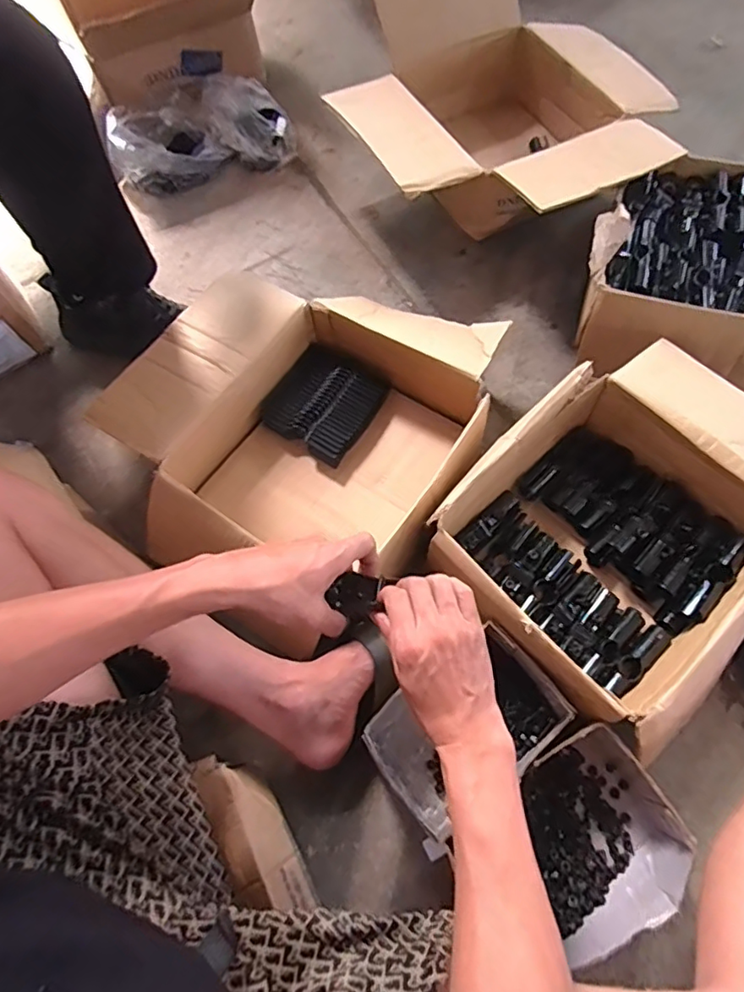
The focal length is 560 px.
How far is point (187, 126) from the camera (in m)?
1.024
